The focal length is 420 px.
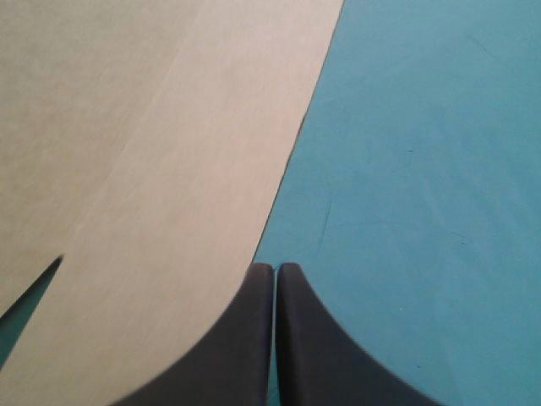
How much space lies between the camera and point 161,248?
231 millimetres

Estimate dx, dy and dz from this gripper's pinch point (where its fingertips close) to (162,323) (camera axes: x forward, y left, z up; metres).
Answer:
(0.092, 0.056, -0.039)

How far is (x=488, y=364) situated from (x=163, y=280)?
0.171 meters

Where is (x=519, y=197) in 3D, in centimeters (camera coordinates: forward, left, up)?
(25.0, -14.8, -0.8)

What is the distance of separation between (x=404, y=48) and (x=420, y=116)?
0.058m

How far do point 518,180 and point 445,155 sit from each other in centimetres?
4.4

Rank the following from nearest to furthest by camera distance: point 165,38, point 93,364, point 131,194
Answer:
1. point 93,364
2. point 131,194
3. point 165,38

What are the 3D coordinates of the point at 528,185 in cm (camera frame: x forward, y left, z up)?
(25.4, -15.6, -0.1)

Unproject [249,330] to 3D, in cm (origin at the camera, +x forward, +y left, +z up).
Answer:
(8.3, 0.4, -2.9)

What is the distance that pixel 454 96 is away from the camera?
0.926 feet

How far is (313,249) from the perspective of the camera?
0.775ft

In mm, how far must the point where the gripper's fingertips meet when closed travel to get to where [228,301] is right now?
105

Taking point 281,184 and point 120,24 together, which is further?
point 120,24

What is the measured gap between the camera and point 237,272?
22.7 centimetres

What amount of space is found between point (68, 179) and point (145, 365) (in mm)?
117

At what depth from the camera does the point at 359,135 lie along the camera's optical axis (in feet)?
0.882

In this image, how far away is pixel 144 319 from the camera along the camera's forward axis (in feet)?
0.705

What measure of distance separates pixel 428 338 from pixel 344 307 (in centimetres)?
4.4

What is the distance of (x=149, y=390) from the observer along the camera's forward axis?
0.062 m

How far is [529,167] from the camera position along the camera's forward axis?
259mm

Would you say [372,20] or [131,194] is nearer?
[131,194]

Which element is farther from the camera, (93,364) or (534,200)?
(534,200)

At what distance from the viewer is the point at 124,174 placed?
0.823 ft

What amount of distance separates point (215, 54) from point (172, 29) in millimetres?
40

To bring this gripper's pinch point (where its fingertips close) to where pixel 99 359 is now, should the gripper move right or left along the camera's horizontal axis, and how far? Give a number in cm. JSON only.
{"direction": "left", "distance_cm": 8.5}

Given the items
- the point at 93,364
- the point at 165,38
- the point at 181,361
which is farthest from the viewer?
the point at 165,38

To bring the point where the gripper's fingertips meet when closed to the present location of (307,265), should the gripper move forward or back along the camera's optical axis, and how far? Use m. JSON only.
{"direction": "forward", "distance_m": 0.110}
